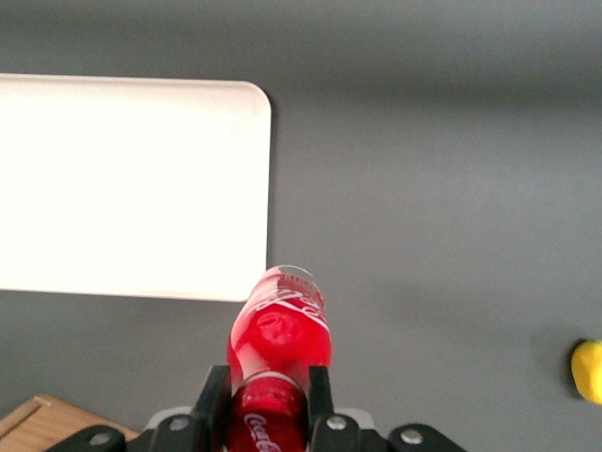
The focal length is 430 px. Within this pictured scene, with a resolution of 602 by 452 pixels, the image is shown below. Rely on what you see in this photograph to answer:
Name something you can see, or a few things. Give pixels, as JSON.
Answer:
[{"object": "bottle", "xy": [275, 365]}]

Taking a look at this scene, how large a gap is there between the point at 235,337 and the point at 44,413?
0.482m

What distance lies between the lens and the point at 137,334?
554mm

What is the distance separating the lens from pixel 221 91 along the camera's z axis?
0.523 metres

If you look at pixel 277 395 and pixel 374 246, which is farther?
pixel 374 246

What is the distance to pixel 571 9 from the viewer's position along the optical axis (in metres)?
0.520

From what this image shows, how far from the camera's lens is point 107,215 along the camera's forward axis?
538mm

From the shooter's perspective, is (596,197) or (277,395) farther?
(596,197)

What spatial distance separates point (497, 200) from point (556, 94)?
0.142 m

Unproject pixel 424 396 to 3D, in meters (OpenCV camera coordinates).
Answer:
(0.162, 0.225, 0.564)

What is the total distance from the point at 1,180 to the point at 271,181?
0.342 metres

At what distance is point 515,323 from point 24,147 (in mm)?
660

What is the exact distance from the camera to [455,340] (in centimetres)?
55.7

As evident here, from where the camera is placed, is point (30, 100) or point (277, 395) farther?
point (30, 100)

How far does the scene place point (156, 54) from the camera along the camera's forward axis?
520 mm

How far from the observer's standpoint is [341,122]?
530mm

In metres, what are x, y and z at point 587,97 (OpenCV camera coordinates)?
(0.345, -0.155, 0.529)

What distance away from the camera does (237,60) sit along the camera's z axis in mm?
522
